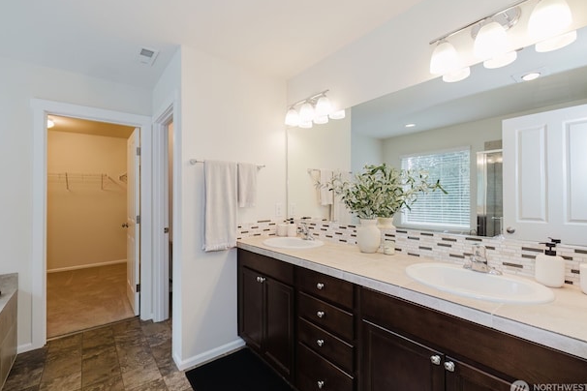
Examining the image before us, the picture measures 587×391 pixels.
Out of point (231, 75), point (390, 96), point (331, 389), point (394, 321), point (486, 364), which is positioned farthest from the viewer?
point (231, 75)

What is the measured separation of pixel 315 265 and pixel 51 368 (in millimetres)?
2167

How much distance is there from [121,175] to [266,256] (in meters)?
4.37

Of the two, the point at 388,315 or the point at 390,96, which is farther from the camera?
the point at 390,96

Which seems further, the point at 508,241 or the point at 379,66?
the point at 379,66

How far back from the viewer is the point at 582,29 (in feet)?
3.68

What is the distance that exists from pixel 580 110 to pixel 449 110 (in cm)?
53

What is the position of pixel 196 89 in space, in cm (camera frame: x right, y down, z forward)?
(-76, -82, 202)

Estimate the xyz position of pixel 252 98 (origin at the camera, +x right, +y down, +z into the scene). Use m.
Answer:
(-0.37, -0.88, 2.35)

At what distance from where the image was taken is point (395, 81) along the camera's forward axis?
1.73 meters

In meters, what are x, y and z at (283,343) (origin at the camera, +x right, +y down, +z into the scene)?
(-0.07, 0.97, 1.71)

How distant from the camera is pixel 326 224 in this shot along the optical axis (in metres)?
2.23

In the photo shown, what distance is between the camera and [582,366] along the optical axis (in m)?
0.71

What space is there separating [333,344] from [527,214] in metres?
1.14

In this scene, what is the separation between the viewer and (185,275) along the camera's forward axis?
1.94m

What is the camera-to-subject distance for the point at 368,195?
1.80 metres

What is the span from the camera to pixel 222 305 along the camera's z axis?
83.6 inches

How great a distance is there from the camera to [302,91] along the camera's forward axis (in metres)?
2.43

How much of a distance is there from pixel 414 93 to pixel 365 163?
21.1 inches

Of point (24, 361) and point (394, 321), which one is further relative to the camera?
point (24, 361)

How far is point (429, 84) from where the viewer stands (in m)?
1.58

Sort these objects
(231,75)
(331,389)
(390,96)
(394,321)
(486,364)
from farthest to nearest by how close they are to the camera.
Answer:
1. (231,75)
2. (390,96)
3. (331,389)
4. (394,321)
5. (486,364)

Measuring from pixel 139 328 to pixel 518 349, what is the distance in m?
2.91
